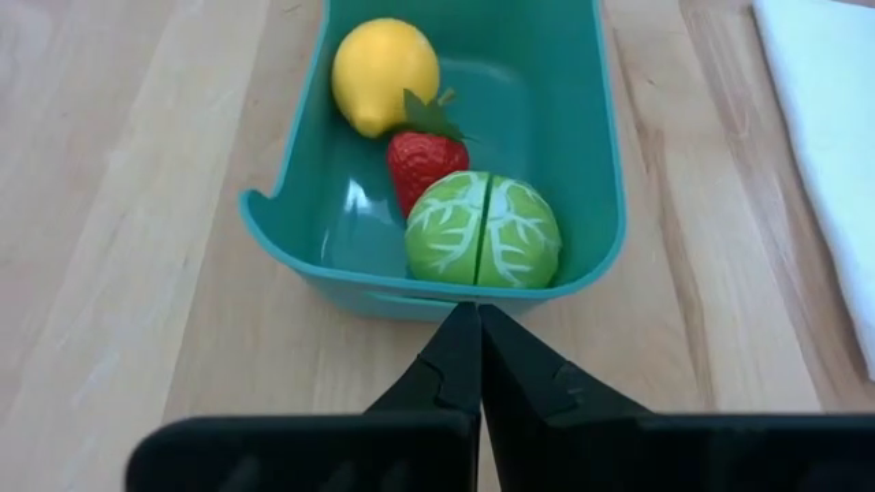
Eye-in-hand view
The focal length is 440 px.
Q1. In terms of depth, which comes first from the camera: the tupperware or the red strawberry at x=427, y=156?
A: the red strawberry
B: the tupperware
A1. A

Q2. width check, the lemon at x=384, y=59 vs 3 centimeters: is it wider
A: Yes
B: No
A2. A

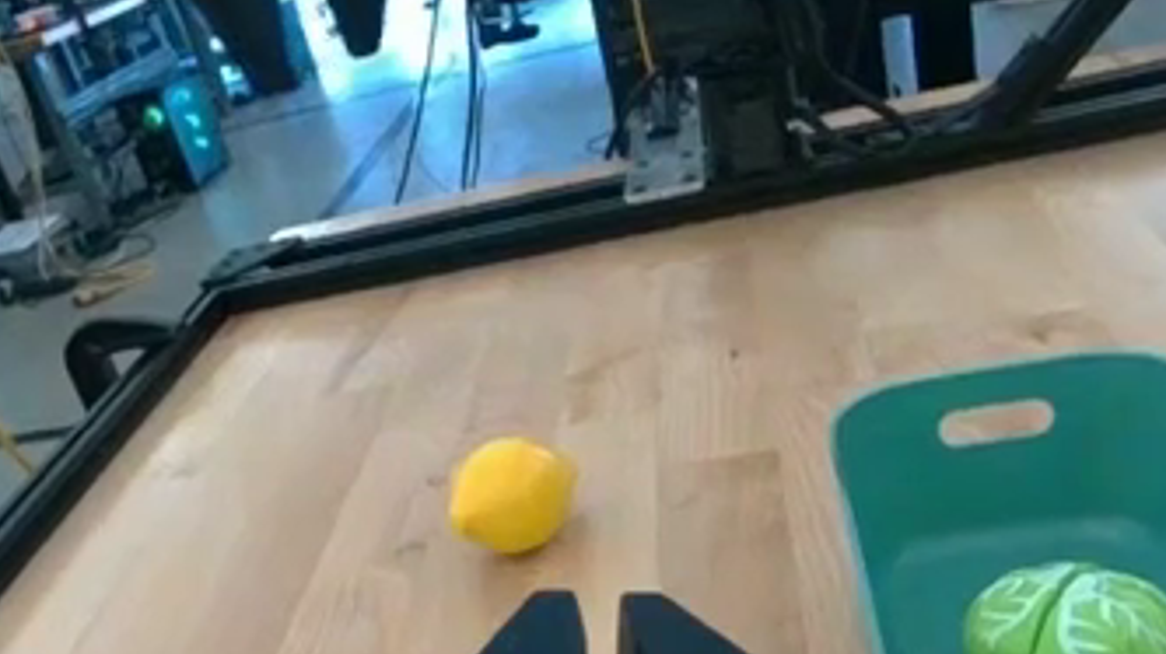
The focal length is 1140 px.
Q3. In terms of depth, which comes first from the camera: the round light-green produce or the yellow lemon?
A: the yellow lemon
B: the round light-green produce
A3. B

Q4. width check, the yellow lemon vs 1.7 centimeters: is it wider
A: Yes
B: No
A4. A

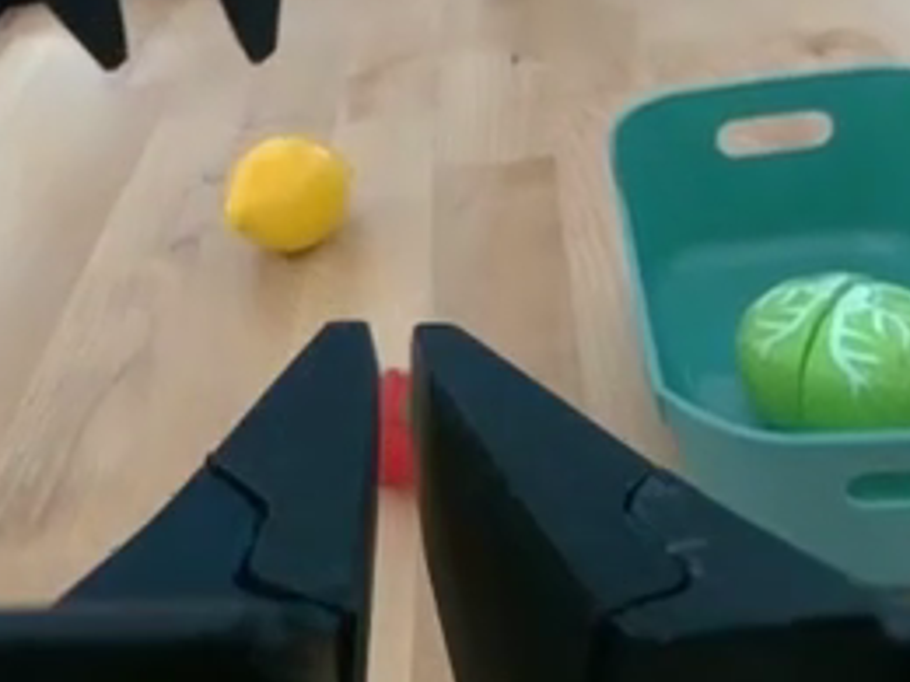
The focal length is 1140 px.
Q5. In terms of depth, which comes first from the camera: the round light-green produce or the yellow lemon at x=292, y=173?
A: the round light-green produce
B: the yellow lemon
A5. A

